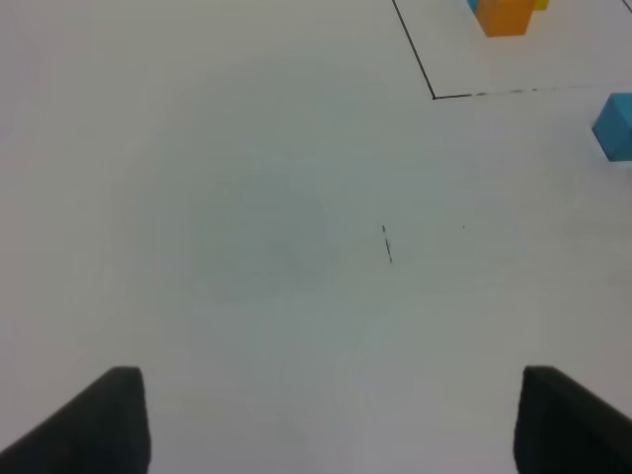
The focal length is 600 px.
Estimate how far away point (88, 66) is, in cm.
54.2
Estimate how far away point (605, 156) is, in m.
0.50
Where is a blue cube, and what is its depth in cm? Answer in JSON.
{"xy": [613, 127], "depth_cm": 48.6}
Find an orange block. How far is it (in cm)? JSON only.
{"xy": [501, 17], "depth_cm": 57.5}
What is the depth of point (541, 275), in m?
0.43
